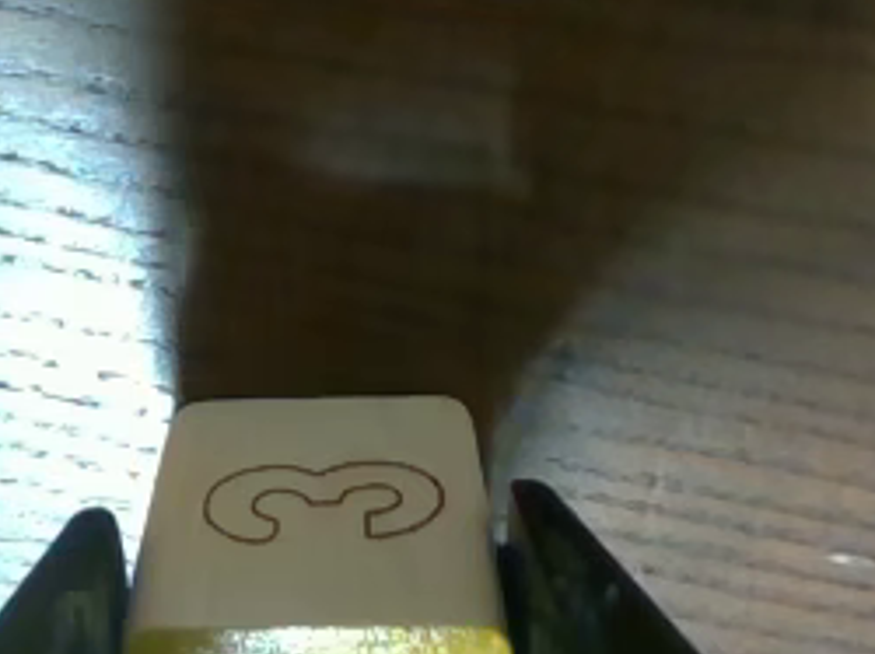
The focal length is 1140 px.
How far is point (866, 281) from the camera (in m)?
0.10
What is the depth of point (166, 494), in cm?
9.8
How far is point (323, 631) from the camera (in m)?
0.08
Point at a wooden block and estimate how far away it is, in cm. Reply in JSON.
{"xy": [316, 627], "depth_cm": 8.3}
